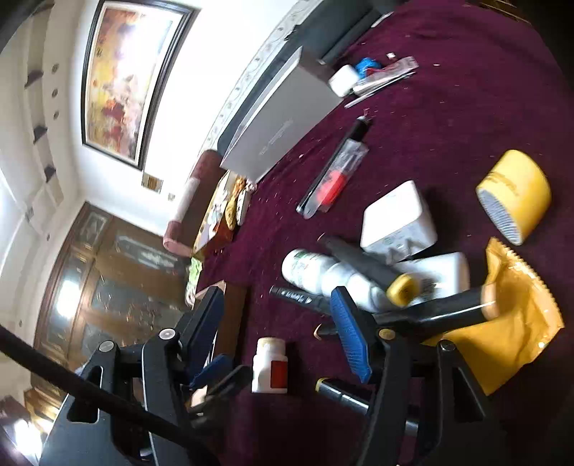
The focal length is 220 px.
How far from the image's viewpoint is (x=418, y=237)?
0.11m

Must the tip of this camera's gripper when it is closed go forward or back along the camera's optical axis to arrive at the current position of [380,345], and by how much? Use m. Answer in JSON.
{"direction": "back", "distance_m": 0.059}

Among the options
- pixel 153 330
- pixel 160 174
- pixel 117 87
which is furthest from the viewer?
pixel 153 330

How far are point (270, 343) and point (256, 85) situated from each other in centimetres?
152.7

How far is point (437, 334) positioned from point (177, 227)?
156.7 cm

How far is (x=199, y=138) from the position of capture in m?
1.80

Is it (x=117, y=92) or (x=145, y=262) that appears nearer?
(x=117, y=92)

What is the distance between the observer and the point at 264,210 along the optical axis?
0.40 m

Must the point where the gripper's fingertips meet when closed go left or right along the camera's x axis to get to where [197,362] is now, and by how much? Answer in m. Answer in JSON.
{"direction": "left", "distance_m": 0.031}

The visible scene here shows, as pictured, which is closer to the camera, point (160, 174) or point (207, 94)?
point (207, 94)

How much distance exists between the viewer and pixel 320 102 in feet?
0.99

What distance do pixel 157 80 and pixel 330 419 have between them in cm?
206.9

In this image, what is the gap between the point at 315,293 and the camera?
170mm

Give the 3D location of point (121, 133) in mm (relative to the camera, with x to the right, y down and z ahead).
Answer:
(-1608, -1064, 1697)

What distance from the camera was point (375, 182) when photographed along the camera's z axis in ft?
0.61

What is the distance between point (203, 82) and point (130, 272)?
2.75 meters

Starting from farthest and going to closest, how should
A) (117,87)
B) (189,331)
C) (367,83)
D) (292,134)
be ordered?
(117,87) > (292,134) > (367,83) > (189,331)

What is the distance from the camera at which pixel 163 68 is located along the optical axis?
3.877 feet

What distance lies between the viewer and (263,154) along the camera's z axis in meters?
0.42

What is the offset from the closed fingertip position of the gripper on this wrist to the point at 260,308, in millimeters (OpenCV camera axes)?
(-21, 60, 152)

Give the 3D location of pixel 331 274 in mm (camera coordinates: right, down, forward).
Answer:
(41, 28, 158)

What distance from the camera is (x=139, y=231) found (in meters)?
3.04

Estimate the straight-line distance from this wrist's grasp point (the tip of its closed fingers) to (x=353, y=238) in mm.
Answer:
98

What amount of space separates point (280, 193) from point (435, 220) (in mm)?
275

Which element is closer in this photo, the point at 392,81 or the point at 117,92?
the point at 392,81

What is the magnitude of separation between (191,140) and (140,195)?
1.33 m

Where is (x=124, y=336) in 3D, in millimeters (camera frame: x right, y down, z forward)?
(-2125, 1415, 2333)
